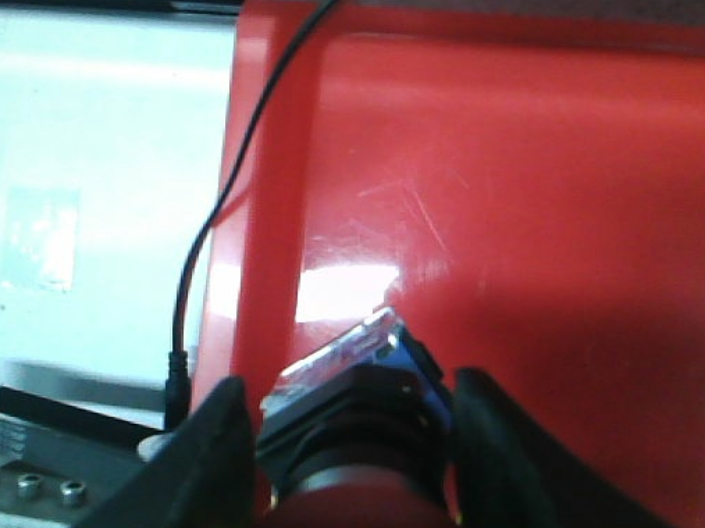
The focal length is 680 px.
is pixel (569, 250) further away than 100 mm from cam Yes
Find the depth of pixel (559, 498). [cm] About 7.7 cm
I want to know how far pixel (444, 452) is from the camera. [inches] About 4.7 in
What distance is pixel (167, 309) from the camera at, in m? About 0.264 m
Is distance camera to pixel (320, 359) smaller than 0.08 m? No
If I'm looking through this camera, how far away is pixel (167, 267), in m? About 0.265 m
